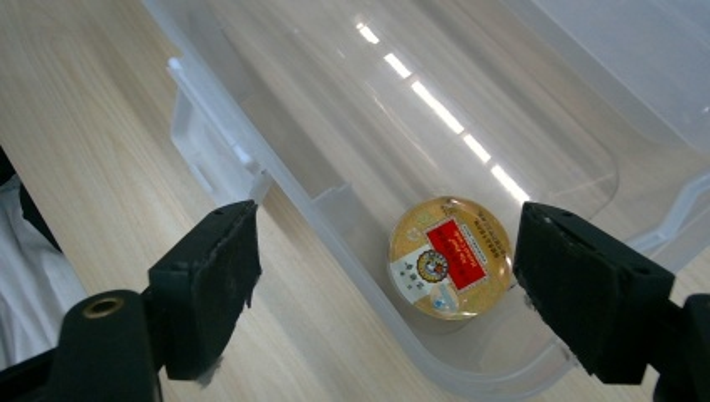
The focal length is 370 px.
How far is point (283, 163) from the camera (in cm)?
24.8
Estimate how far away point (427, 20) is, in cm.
27.0
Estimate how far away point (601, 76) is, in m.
0.254
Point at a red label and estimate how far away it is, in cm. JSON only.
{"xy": [451, 255], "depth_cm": 20.4}
